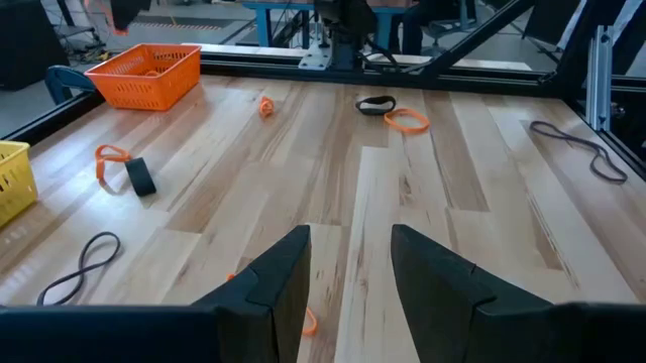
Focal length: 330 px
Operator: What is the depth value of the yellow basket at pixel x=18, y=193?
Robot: ~0.303 m
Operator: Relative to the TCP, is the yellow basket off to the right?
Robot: nope
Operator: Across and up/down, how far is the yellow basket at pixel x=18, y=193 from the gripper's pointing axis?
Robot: left: 0.297 m and down: 0.056 m
